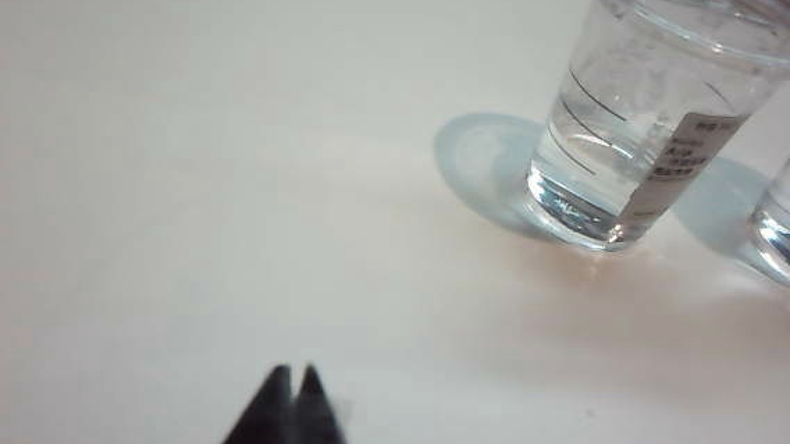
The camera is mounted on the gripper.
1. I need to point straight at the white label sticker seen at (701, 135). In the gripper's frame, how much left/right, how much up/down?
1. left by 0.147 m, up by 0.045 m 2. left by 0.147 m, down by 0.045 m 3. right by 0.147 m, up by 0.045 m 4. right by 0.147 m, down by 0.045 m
4. right by 0.147 m, down by 0.045 m
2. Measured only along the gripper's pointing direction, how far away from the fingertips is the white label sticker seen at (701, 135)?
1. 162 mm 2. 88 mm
1. 162 mm
